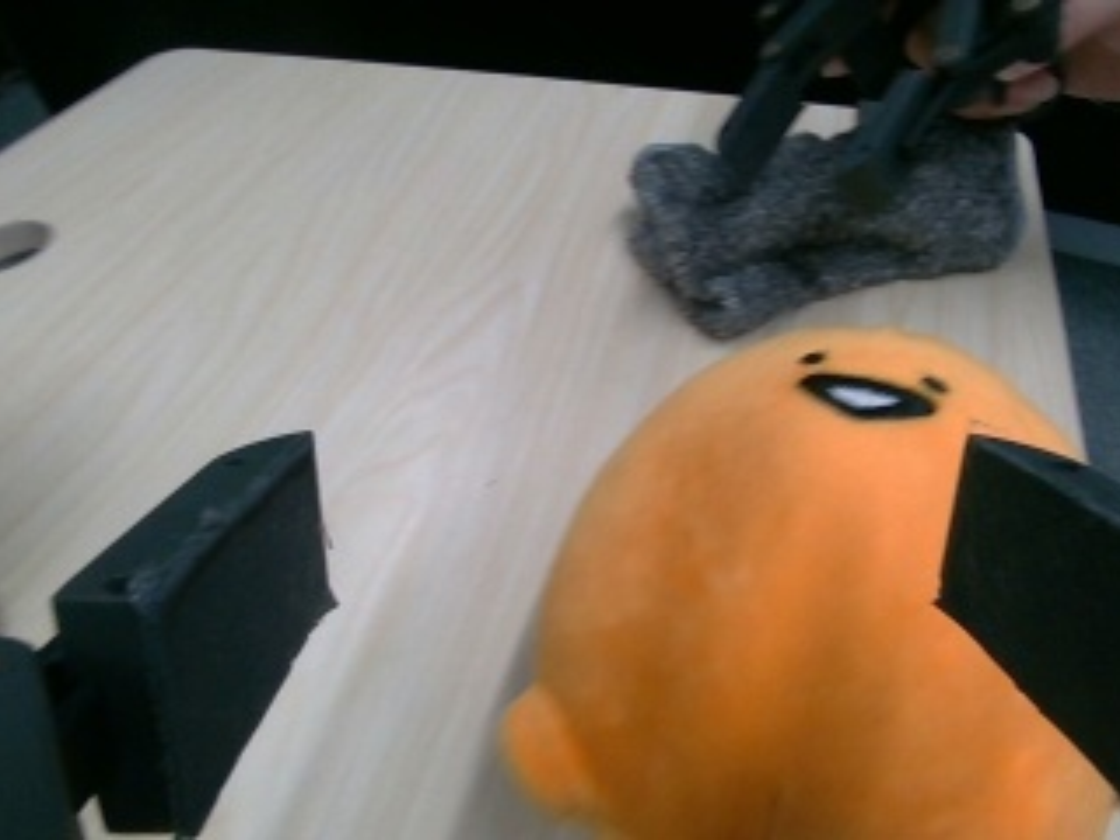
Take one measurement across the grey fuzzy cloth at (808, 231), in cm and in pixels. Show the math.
Actual size ~ 17.6 cm
Endpoints: (631, 247), (1025, 212)
Size in the image = sqrt((1025 - 631)**2 + (247 - 212)**2) = 396 px
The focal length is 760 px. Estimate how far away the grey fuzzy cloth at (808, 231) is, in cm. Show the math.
Depth = focal length * actual size / size in the image = 760 * 17.6 / 396 = 33.8 cm
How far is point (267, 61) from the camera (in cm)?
54.5
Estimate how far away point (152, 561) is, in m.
0.07
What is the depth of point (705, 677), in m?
0.14
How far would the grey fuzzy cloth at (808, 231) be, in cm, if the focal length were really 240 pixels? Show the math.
Depth = focal length * actual size / size in the image = 240 * 17.6 / 396 = 10.7 cm
